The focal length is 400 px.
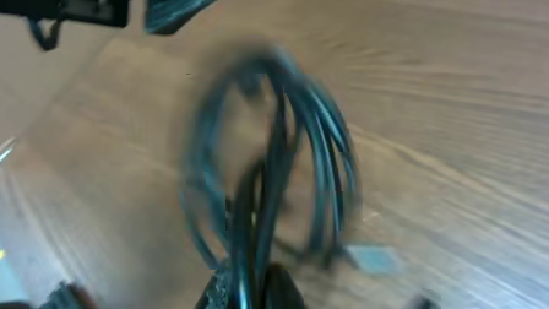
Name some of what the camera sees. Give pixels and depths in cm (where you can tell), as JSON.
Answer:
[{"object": "cables", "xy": [316, 150]}, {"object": "pale connector", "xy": [369, 260], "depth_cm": 40.2}]

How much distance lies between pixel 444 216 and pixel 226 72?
1.294 feet

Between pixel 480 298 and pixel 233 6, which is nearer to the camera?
pixel 480 298

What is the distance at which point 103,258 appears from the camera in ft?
1.790

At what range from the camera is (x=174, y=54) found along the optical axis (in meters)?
0.725

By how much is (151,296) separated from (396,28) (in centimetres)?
47.1

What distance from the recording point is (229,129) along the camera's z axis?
1.873 feet

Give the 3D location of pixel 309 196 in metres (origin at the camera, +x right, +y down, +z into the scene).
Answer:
(0.040, 0.048, 0.466)

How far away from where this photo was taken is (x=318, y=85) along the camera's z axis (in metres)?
0.547

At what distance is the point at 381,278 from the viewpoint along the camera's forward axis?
38.9cm

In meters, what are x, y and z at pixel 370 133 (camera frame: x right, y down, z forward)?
(0.113, -0.026, 0.474)

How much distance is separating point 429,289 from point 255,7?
535mm

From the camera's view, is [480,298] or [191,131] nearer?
[480,298]

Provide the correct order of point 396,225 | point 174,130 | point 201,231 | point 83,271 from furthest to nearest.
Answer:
point 174,130 → point 83,271 → point 201,231 → point 396,225

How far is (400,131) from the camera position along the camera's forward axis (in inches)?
18.13

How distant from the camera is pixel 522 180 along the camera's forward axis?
383 mm

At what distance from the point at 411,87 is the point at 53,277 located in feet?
1.820

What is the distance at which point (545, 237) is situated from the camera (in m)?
0.353
